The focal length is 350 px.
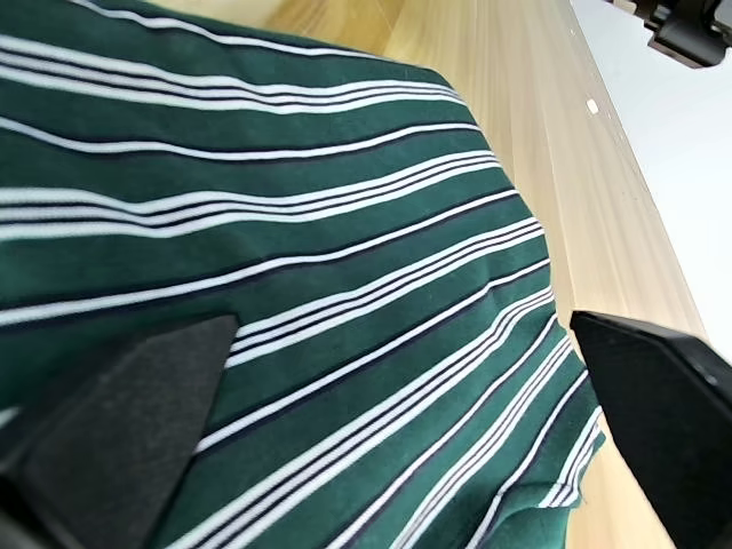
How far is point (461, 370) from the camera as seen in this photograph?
151 millimetres

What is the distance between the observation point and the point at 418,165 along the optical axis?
0.596ft

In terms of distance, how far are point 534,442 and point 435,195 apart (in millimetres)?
133

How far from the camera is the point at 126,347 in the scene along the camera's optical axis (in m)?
0.062

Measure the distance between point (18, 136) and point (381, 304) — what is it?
108 millimetres

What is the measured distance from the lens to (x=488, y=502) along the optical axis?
5.30 inches

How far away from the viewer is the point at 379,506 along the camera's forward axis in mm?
103

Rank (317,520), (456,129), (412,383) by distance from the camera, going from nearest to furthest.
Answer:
(317,520) < (412,383) < (456,129)

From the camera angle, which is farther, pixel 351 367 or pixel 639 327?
pixel 351 367

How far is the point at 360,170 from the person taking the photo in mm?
153

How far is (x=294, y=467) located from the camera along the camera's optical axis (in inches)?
3.59

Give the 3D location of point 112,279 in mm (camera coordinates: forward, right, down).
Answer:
(79, -60, -3)

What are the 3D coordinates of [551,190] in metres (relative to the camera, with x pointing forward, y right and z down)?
(0.330, 0.168, -0.099)

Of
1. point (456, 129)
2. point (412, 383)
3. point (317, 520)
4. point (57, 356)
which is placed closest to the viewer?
point (57, 356)

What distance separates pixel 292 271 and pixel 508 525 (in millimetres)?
127

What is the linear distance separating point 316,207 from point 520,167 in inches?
9.25

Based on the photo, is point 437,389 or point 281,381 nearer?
point 281,381

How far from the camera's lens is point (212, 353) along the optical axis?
81mm

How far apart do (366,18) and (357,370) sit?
0.214 m

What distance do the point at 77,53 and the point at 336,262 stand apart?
0.090 m

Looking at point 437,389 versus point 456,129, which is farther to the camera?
point 456,129

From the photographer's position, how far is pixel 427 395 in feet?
0.435

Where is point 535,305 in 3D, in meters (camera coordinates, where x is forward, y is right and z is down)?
(0.217, 0.101, 0.007)
